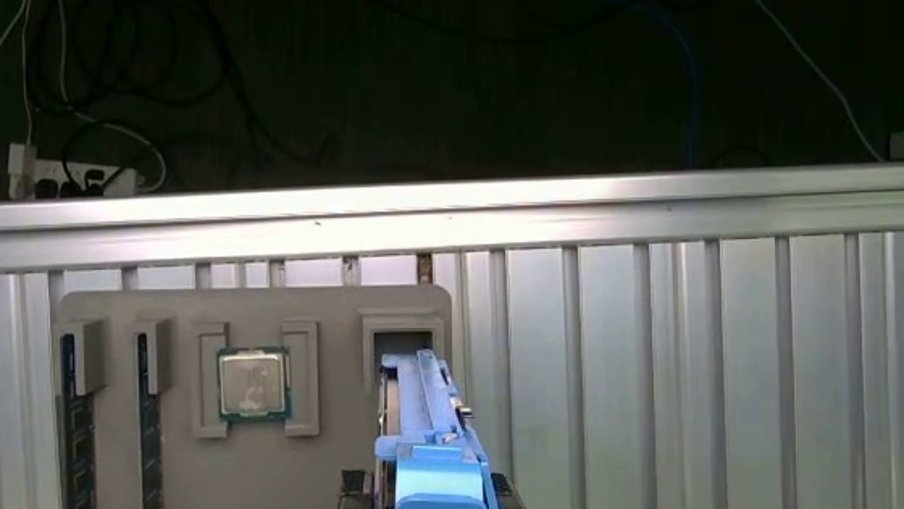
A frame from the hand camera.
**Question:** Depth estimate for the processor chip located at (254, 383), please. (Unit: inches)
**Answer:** 12.8 in

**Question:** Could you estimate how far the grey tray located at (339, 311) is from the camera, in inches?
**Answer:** 13.3 in

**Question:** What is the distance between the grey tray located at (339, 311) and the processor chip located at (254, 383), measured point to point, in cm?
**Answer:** 5.7 cm

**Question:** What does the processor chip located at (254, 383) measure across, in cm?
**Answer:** 3.5 cm

